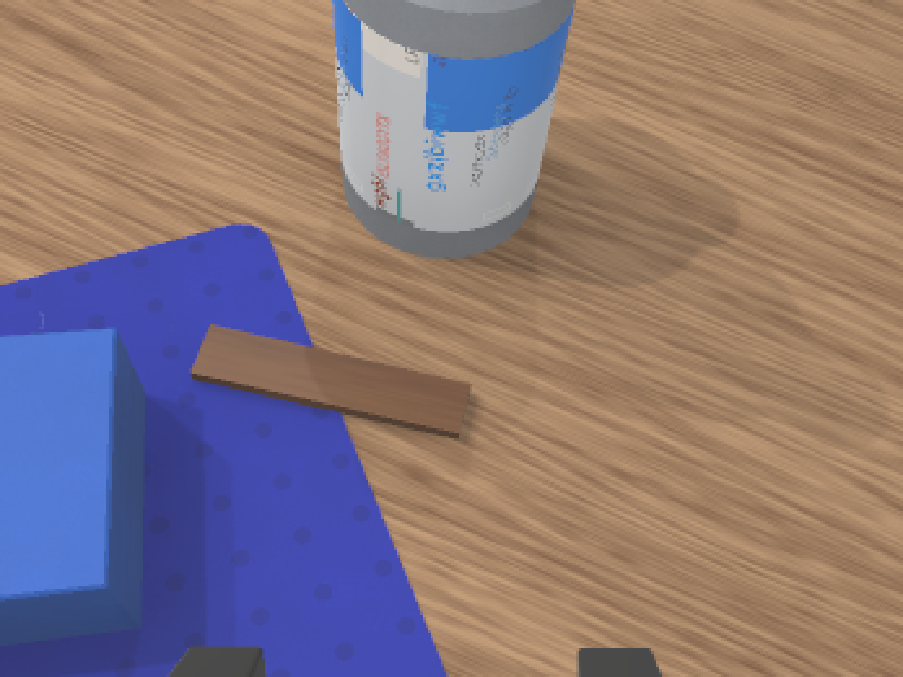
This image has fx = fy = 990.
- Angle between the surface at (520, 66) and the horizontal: 90 degrees
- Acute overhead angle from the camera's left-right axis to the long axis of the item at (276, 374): 13 degrees
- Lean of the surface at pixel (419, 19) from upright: 1 degree
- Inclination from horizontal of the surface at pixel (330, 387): 1 degree
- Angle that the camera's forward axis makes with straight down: 31 degrees
